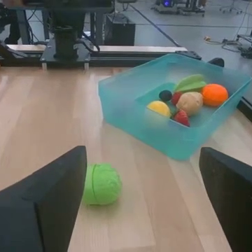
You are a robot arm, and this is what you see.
**Question:** How far in front of the tool tip does the green ball @ (102, 183) sit along the gripper's axis, ignoring sideways offset? A rough figure will do.
**Answer:** 5 inches or so.

**Question:** What translation, sideways and vertical only, points the jaws at the green ball @ (102, 183)? A rough figure will do.
**Answer:** The move is 1 inch to the left and 4 inches down.

